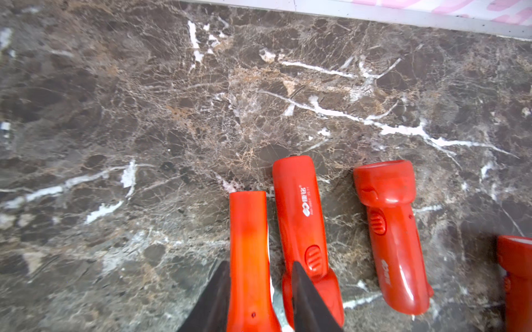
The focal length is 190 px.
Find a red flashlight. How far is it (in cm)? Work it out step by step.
Pixel: (385, 181)
Edges: (381, 162), (406, 313)
Size in pixels = sqrt((406 - 381)^2 + (313 - 162)^2) = 153 px
Real size: about 11.9 cm
Depth = focal length * real size / size in pixels = 190 * 11.9 / 153 = 14.8 cm
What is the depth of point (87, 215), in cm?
14.5
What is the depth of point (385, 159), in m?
0.196
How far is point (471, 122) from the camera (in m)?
0.222
